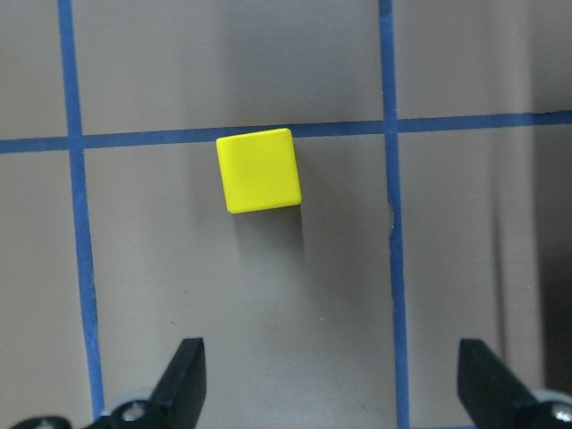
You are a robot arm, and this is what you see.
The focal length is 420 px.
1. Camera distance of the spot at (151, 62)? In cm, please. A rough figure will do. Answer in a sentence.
The camera is 32 centimeters from the spot at (151, 62).
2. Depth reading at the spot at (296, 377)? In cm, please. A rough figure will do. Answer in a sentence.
I'd say 34 centimeters.
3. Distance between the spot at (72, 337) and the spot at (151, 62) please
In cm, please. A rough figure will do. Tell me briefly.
23 centimeters or so.
